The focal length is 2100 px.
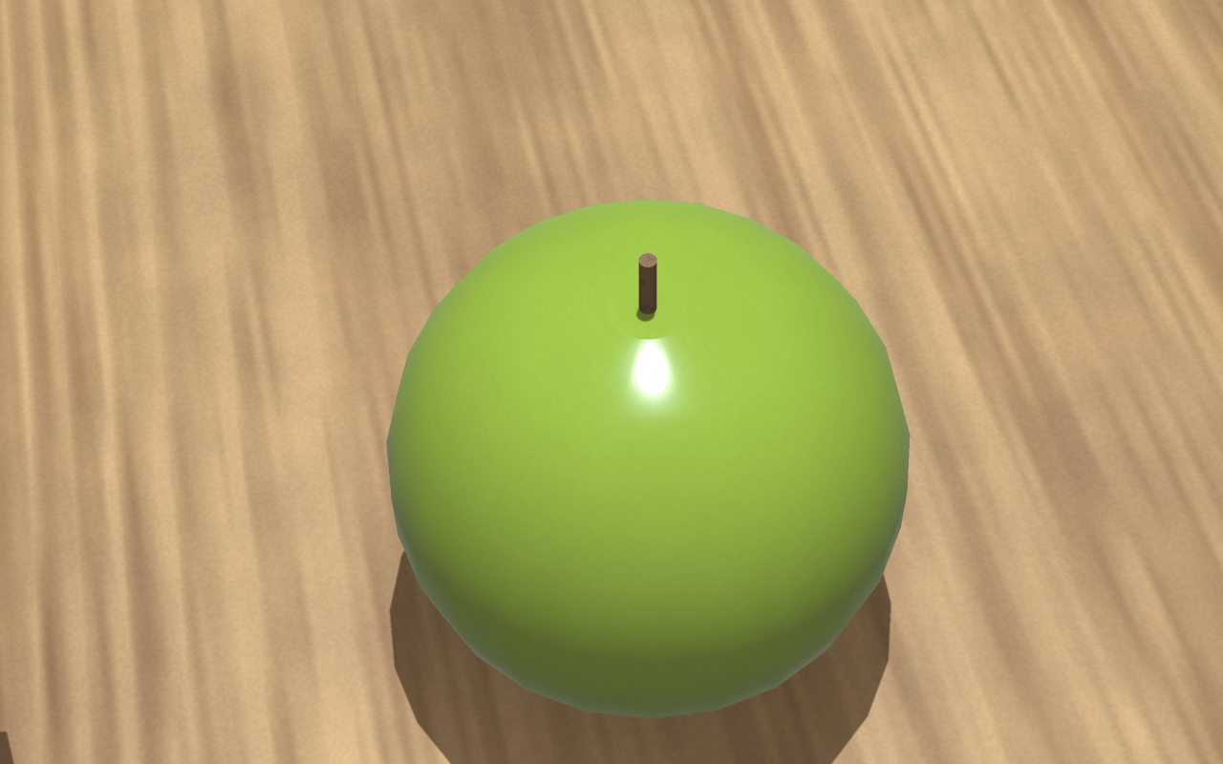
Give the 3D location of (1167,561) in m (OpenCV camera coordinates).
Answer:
(0.093, 0.030, 0.353)

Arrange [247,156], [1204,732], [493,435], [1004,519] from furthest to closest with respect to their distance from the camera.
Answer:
1. [247,156]
2. [1004,519]
3. [1204,732]
4. [493,435]

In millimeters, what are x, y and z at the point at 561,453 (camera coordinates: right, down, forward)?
(-7, 10, 286)

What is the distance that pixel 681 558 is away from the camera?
0.285m

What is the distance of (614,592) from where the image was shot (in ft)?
0.943

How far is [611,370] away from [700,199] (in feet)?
0.397

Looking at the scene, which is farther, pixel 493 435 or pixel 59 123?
pixel 59 123

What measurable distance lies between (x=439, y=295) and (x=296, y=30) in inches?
3.07

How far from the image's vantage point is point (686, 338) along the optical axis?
29.0cm

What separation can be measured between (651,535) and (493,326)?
0.039 meters

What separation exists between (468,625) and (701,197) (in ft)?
0.416

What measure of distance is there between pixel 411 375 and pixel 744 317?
0.051 metres

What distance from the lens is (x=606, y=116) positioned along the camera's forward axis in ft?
1.366

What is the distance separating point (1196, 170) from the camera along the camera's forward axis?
406 mm

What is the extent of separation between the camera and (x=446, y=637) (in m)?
0.346

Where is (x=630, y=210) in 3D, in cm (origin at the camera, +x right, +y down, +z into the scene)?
(0.3, -2.5, 31.2)

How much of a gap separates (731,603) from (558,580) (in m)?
0.024

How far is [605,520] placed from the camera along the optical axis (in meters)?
0.284

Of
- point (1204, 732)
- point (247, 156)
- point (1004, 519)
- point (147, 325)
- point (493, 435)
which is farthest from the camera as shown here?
point (247, 156)

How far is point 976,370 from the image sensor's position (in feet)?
1.238

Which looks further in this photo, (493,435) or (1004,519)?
(1004,519)

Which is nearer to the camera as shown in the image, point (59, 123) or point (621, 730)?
point (621, 730)

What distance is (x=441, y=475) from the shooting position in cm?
29.6
